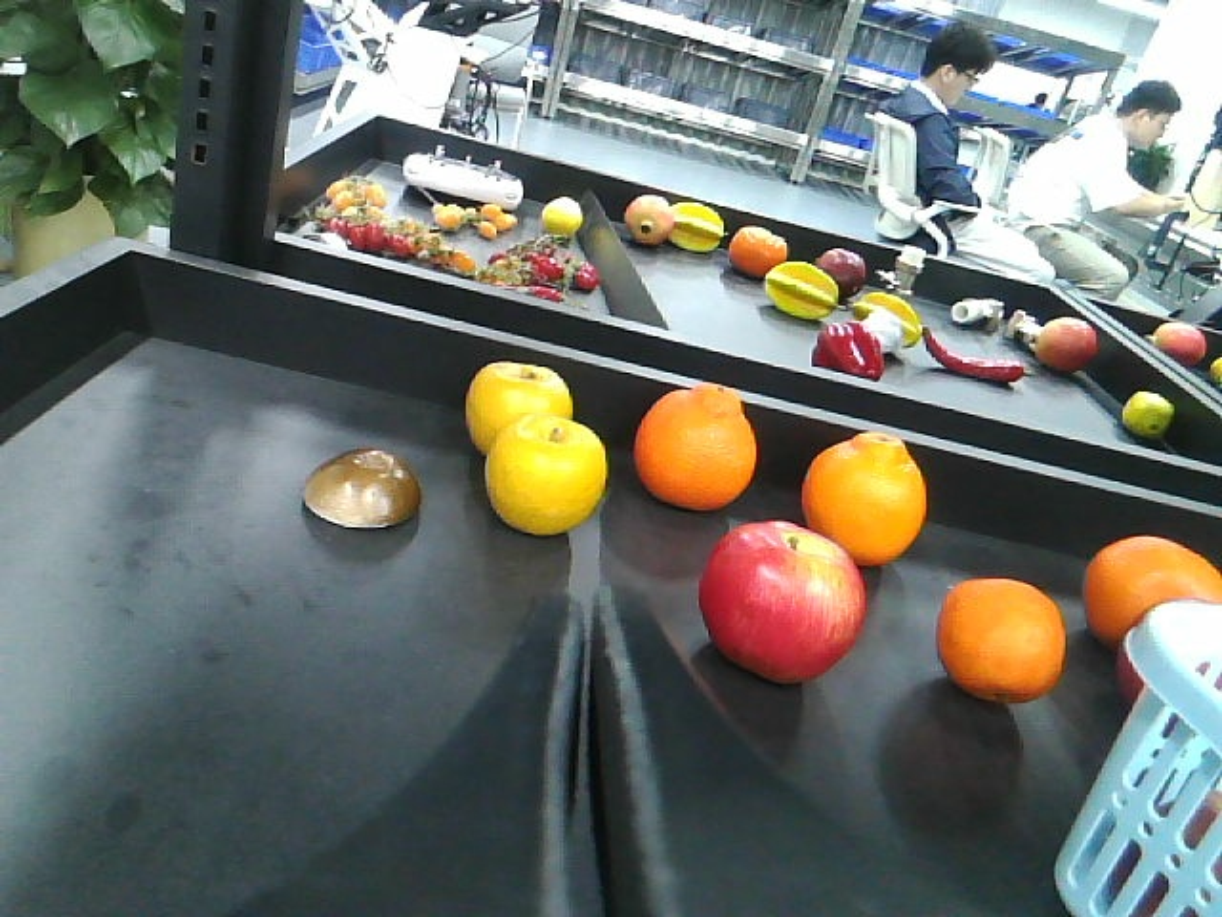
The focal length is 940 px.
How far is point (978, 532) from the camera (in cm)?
83.4
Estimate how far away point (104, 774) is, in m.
0.388
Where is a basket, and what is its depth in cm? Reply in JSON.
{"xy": [1142, 845], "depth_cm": 41.1}
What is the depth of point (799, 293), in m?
1.280
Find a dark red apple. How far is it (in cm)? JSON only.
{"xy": [1066, 344], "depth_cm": 133.1}
